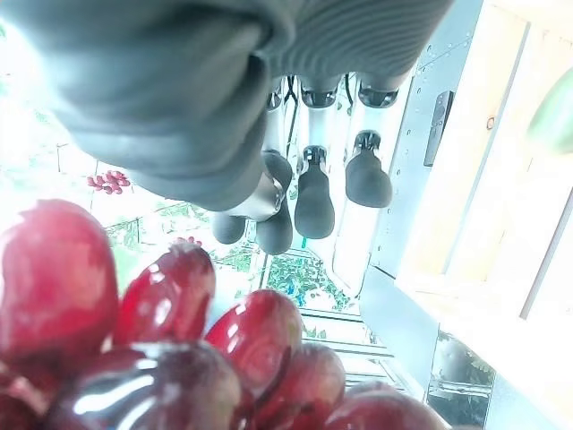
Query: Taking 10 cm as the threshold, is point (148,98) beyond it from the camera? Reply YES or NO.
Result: NO
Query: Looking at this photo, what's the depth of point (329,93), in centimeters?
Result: Close to 13.9 cm.
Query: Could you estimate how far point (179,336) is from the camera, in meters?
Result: 0.080 m, roughly.
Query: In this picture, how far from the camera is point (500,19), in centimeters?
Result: I'd estimate 31.0 cm.
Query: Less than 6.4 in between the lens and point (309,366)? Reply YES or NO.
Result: YES
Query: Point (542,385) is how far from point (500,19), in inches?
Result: That's roughly 14.6 in.
